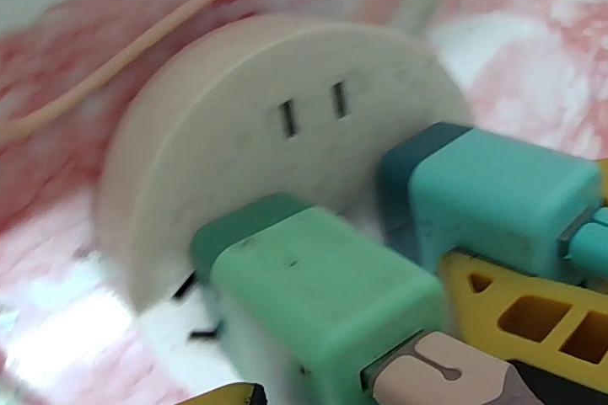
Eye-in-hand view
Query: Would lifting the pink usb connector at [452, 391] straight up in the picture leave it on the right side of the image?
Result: yes
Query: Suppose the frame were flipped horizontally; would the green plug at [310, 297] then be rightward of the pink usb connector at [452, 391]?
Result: yes
